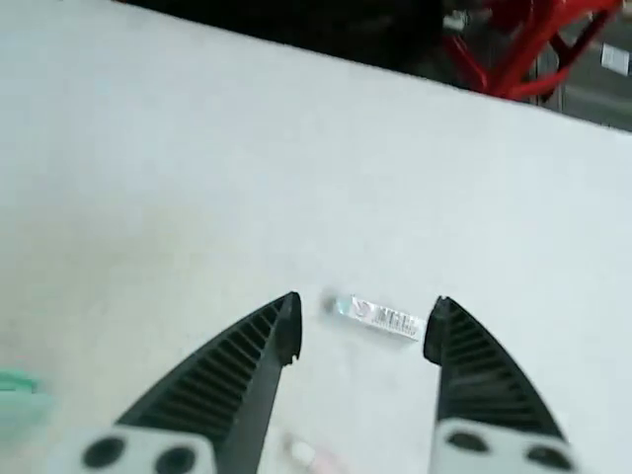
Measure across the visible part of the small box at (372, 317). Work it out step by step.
True span ≈ 1.5 cm
Edge pixels: (369, 327), (376, 305)
Span in the image = √((376 - 369)² + (327 - 305)²) = 23 px
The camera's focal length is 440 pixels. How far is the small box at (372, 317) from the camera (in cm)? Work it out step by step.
Depth = focal length · true span / span in the image = 440 · 1.5 / 23 = 28.7 cm
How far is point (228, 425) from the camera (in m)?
0.084
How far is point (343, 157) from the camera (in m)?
0.348
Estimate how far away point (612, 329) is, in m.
0.330
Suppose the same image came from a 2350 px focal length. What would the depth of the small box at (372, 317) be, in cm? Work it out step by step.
Depth = focal length · true span / span in the image = 2350 · 1.5 / 23 = 153.3 cm
